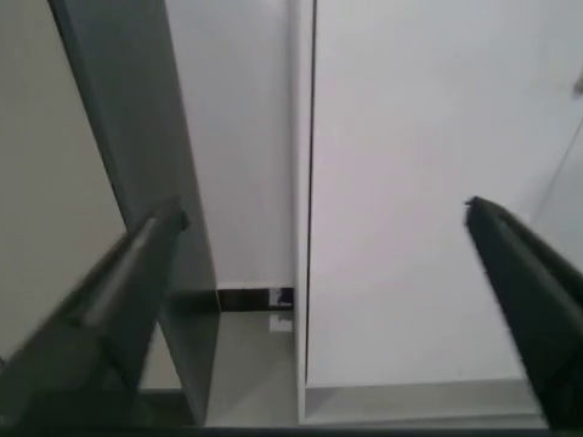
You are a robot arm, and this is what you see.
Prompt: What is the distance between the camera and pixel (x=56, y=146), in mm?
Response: 363 mm or so.

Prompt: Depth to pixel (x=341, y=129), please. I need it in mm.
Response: I'd say 356 mm.

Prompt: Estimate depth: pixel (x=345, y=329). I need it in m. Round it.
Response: 0.55 m from the camera.

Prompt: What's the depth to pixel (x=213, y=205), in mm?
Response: The camera is 738 mm from pixel (x=213, y=205).

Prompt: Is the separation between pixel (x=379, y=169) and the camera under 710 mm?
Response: Yes.

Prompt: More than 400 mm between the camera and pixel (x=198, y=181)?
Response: Yes.

